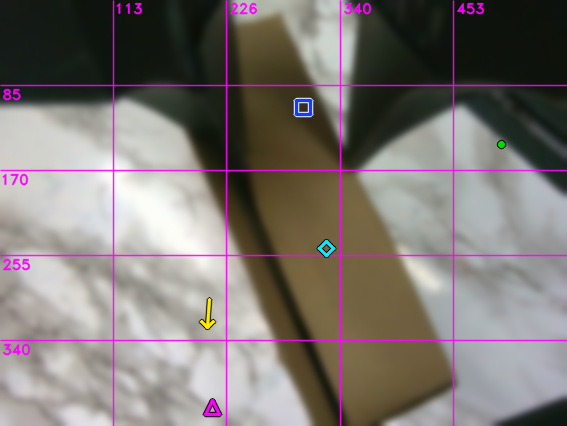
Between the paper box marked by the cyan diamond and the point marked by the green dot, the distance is 19.3 centimeters.
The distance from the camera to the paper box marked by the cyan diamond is 14.3 centimeters.
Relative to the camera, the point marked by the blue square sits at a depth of 15.2 centimeters.
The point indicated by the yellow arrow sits 22.4 centimeters from the camera.
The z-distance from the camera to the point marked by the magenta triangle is 21.7 centimeters.
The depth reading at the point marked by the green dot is 25.4 centimeters.
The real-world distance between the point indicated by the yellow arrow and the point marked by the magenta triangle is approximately 4.9 centimeters.
